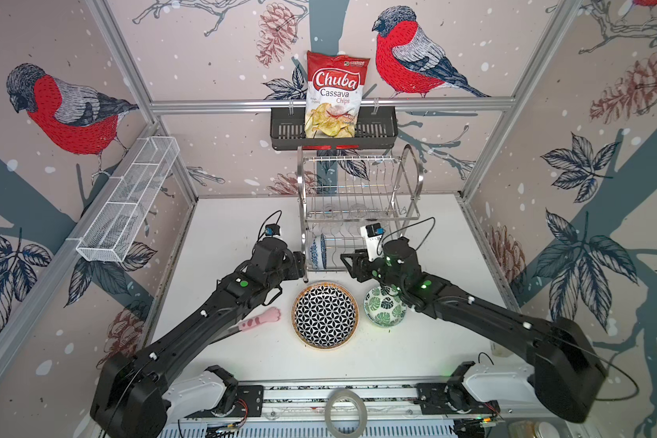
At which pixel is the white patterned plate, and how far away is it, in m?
(325, 315), 0.877 m
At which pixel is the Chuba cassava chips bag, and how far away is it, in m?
(335, 84), 0.843 m
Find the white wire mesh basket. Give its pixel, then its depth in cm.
(108, 239), 70.6 cm
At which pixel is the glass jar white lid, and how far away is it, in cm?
(525, 435), 64.7 cm
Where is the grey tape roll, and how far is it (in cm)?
(356, 434), 66.3 cm
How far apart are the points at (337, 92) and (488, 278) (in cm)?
80.4
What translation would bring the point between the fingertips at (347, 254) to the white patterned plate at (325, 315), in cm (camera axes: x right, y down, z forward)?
-6.1, 19.5, 5.8
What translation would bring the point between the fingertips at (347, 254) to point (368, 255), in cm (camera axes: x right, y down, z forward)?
4.0, -0.7, -10.1
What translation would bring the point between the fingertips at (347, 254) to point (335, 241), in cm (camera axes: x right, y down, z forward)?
-1.9, -2.2, 20.1
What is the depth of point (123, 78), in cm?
85.6
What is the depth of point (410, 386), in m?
0.776
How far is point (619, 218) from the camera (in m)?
0.629
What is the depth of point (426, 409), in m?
0.725
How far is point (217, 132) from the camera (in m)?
1.052
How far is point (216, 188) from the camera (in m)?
1.254
